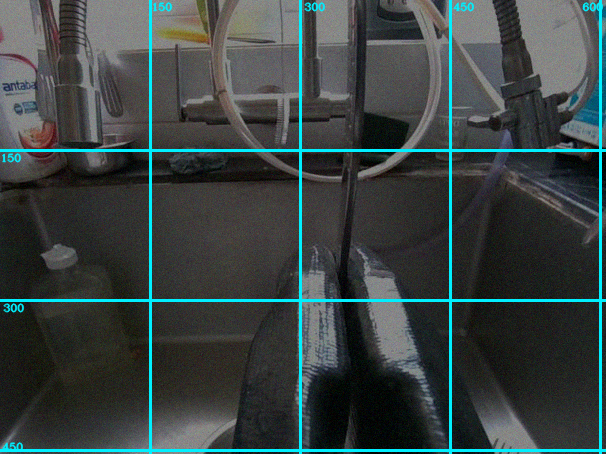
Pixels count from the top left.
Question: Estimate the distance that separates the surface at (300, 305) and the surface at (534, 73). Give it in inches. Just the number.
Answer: 11.0

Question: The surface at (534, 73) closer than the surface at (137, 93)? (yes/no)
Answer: Yes

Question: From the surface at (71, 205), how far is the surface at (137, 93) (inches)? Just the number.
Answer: 6.0

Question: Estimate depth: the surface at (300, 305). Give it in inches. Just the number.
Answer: 2.6

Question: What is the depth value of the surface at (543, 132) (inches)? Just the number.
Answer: 10.6

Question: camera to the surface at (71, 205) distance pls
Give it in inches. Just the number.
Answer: 17.0

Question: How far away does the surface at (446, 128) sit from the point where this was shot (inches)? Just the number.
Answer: 16.5

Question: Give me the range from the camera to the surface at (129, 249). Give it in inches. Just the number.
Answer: 18.1

